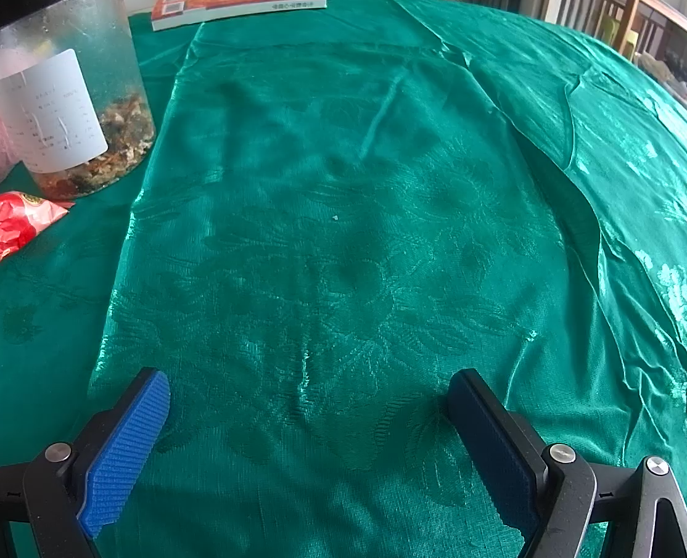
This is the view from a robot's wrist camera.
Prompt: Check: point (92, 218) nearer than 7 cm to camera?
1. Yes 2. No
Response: 2.

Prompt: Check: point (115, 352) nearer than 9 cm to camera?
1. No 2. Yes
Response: 1.

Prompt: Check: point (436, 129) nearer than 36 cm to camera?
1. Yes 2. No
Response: 1.

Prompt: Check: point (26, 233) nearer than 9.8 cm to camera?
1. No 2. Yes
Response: 1.

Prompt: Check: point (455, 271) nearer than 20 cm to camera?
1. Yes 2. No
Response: 1.

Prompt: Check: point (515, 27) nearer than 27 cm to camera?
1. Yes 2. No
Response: 2.

